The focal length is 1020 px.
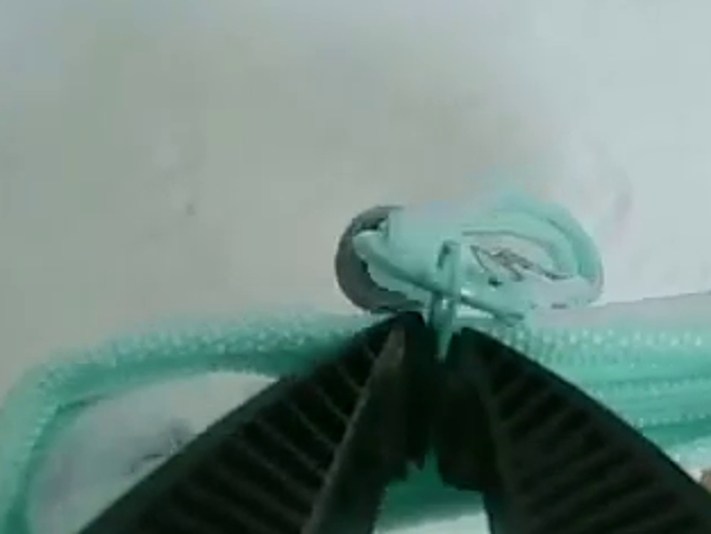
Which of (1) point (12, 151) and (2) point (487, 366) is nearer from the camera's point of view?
(2) point (487, 366)

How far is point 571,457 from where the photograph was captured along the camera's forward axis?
0.107m

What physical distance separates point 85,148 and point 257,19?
0.070 m

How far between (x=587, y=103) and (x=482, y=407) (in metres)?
0.231

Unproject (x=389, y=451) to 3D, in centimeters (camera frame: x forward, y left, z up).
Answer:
(12.9, -0.4, -2.3)

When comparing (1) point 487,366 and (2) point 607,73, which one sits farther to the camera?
(2) point 607,73

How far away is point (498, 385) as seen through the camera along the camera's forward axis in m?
0.123

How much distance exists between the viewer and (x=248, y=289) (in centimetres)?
33.1

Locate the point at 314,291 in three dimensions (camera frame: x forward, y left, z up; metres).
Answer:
(0.328, 0.013, -0.008)

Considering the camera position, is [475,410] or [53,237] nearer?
[475,410]

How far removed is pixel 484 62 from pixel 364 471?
0.239 meters

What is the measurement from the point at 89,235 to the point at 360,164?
3.46 inches

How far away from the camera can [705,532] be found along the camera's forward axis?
0.094 meters

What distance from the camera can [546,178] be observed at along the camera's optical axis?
0.327m

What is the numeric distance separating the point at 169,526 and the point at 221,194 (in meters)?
0.246

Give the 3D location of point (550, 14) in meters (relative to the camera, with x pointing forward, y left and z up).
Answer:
(0.336, -0.065, 0.085)

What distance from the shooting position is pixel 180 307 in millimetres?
332

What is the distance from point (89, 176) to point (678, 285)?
7.57 inches

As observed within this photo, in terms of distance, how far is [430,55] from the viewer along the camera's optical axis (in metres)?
0.339

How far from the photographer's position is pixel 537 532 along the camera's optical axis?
0.317 feet

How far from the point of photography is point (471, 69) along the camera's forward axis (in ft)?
1.104
